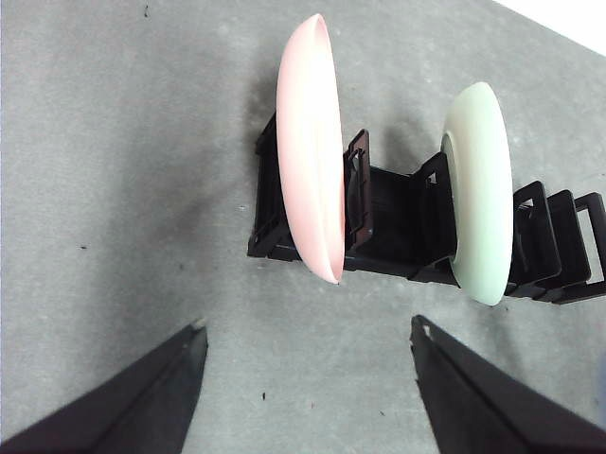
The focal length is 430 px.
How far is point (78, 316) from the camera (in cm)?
30.9
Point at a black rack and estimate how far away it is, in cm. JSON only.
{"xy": [401, 231], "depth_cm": 44.6}
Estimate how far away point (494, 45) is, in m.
0.67
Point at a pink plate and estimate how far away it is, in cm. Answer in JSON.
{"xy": [308, 118], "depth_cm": 25.6}
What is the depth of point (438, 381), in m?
0.10
